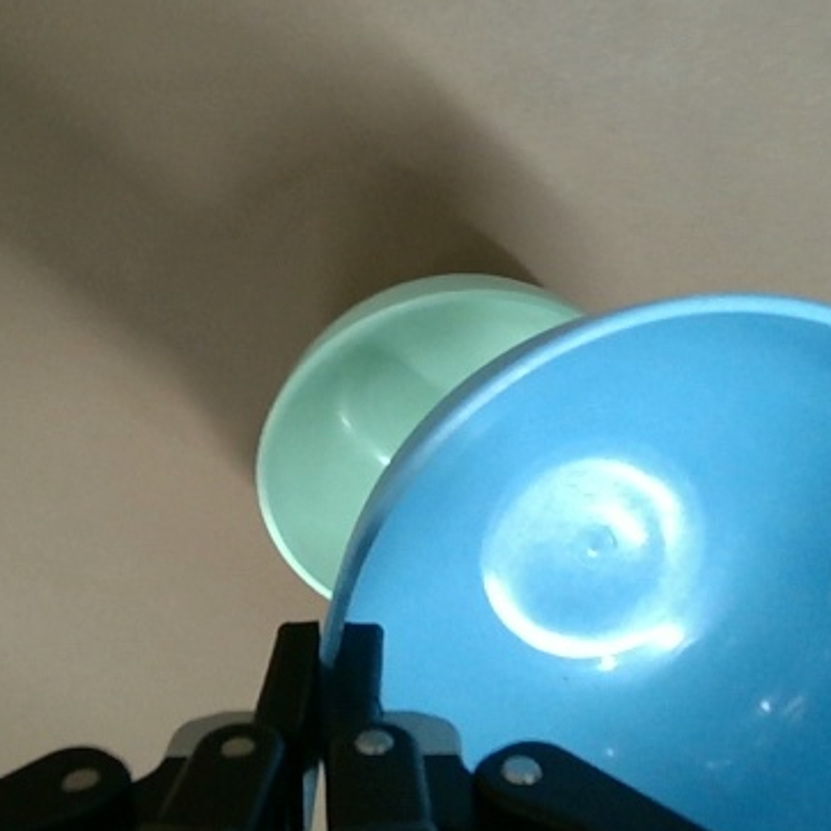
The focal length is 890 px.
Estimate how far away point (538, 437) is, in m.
0.184
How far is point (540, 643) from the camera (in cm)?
19.8
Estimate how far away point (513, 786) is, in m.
0.106
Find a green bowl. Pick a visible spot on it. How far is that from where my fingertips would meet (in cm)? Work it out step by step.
Where the fingertips would meet: at (330, 674), depth ≈ 16.4 cm
Green bowl: at (379, 409), depth ≈ 32.2 cm
Ahead = object depth − fingertip depth = 32.2 − 16.4 = 15.8 cm
Right of the fingertips ≈ 0.8 cm
Down from the fingertips ≈ -3.6 cm
Distance = √(ahead² + right² + down²) = √(15.8² + 0.8² + (-3.6)²) = 16.2 cm
